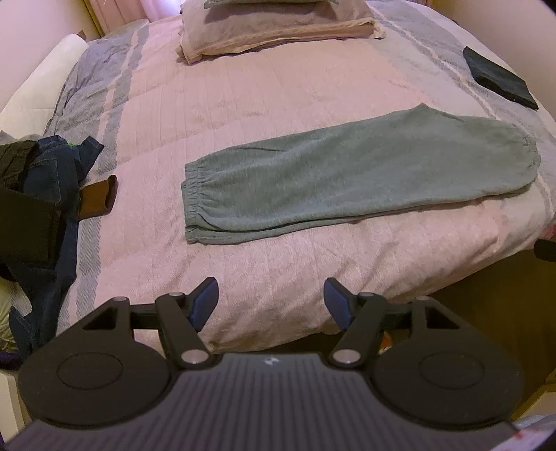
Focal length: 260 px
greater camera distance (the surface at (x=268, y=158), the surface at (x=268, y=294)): surface at (x=268, y=158)
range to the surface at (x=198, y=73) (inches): 27.0
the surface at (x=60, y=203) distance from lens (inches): 17.2
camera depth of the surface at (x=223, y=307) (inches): 14.6
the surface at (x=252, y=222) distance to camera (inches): 16.9
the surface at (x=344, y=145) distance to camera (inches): 18.9
